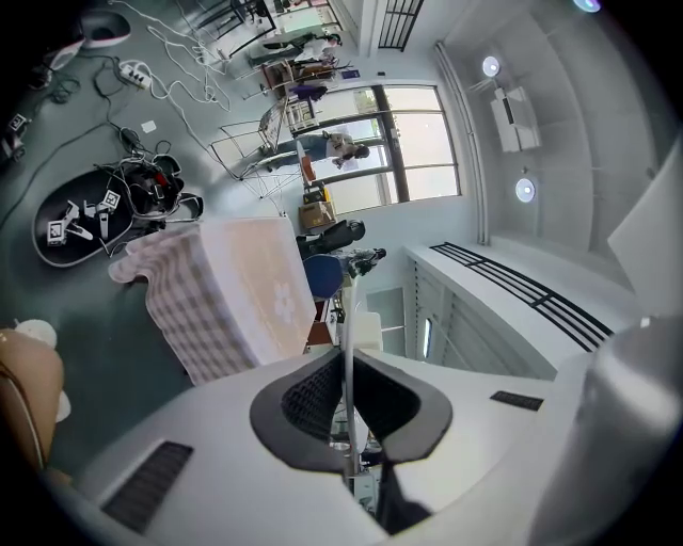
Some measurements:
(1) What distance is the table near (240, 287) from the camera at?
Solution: ~0.39 m.
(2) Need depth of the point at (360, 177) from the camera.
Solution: ~3.76 m.
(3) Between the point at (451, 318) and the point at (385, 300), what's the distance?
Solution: ~2.18 m.
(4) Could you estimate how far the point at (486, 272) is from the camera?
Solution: ~2.30 m.
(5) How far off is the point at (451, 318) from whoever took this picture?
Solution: ~2.60 m.
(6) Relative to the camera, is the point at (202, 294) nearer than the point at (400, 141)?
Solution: Yep.
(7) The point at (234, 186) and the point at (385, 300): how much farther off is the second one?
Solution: ~3.41 m.
